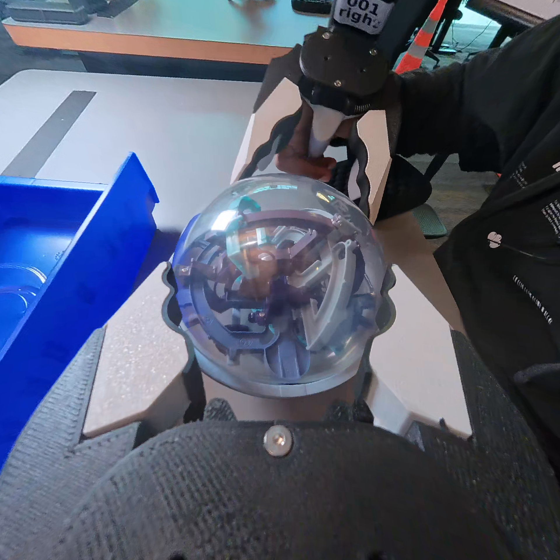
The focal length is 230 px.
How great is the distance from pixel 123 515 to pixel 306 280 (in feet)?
0.326

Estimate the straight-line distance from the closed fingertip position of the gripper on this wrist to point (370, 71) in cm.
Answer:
17.6

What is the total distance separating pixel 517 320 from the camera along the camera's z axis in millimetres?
233

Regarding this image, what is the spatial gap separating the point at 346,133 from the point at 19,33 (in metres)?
0.749

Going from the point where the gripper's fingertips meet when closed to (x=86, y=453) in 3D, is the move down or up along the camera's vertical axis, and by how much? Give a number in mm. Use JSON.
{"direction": "down", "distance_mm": 52}

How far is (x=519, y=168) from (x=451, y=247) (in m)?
0.105

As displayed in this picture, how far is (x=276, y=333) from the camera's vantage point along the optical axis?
0.124 metres

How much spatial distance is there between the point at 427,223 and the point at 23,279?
0.604 meters

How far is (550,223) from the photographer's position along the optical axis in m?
0.226

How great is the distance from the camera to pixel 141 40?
0.497m

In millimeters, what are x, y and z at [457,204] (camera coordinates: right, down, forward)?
(1153, -487, 1524)

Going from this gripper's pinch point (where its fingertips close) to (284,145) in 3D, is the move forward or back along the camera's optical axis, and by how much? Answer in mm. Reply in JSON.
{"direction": "forward", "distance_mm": 80}

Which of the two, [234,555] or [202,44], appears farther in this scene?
[202,44]

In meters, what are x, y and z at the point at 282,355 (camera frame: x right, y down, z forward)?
(0.001, 0.040, 0.124)

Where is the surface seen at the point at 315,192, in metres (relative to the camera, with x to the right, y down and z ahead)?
(0.020, -0.051, 0.136)

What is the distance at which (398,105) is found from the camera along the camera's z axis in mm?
195

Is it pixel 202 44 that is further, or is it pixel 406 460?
pixel 202 44

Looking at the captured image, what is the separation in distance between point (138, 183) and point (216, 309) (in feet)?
0.667

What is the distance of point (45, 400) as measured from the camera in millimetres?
61

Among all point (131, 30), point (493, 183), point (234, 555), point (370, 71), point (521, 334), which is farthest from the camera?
point (493, 183)

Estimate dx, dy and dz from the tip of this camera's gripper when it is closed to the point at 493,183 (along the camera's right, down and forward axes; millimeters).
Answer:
(1510, -665, 1508)

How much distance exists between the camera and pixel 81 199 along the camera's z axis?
27.9cm

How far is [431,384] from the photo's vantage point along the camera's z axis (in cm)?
6.6

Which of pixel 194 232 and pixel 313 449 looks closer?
pixel 313 449

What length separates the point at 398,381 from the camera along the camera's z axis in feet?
0.218

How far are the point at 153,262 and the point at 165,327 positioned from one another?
0.231 m

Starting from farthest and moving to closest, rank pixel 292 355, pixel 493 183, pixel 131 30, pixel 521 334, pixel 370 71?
pixel 493 183 > pixel 131 30 > pixel 521 334 > pixel 370 71 > pixel 292 355
